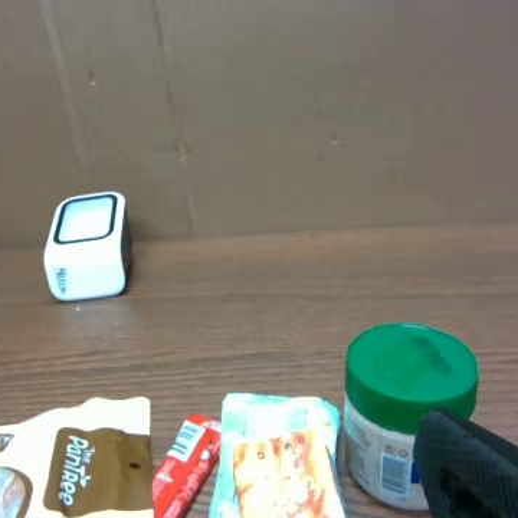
> Left/right offset of the pale blue crinkled packet at (258, 416) with respect to the end effector in centimetres? No need to be exact. Number only. Use signs: + is right.
+4
> Find the offset of the red stick packet at (190, 459) from the fingertip point, expressed in the gripper frame. (Unit: centimetres) No need to be exact. Number only. Positive means right and up and forward.
[+0, -18, +15]
> How much further along its pointing direction must the tool tip go to reach the level of the green-lidded jar in centimetres? No need to be exact. Number only.
13
> Give the horizontal offset in the image from the fingertips to the green-lidded jar. (Unit: centimetres) No need to be exact. Number only. Positive means right.
+11
> Would a 30 centimetres advance of the TCP along its approach vector fall short of the pale blue crinkled packet at (258, 416)?
no
